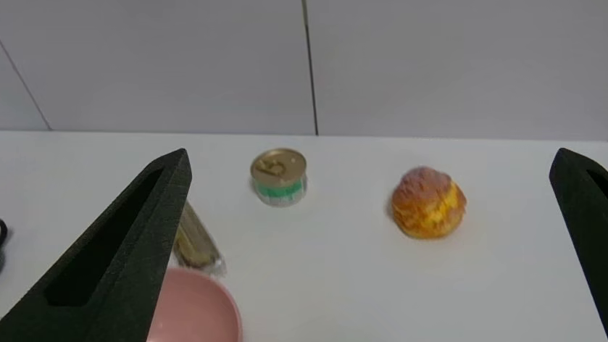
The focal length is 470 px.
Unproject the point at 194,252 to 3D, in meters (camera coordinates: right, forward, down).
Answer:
(-0.110, 0.482, 0.083)

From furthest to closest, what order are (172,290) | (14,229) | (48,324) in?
(14,229)
(172,290)
(48,324)

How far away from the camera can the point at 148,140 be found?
26.77 inches

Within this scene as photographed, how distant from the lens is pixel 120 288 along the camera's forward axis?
8.0 cm

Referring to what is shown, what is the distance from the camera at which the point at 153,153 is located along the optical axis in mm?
655

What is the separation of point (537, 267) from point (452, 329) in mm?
116

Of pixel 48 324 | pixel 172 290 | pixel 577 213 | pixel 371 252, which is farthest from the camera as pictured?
pixel 371 252

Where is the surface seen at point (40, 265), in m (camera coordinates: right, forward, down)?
(-0.288, 0.525, 0.104)

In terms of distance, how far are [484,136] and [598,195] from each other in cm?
54.2

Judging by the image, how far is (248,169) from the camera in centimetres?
60.9

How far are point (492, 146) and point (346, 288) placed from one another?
0.284 m

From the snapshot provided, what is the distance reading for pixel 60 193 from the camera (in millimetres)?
612

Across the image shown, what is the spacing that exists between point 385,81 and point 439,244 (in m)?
0.212

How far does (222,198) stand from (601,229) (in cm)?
50.8

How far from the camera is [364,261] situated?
481 mm

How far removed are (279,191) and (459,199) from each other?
0.197 metres

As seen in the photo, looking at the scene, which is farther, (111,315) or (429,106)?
(429,106)

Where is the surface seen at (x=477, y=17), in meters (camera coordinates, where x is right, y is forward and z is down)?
(0.189, 0.506, -0.168)

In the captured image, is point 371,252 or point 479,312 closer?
point 479,312

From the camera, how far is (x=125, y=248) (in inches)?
3.36

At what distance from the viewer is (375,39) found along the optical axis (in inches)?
21.31

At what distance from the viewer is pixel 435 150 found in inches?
23.68

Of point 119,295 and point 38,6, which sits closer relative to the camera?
point 119,295
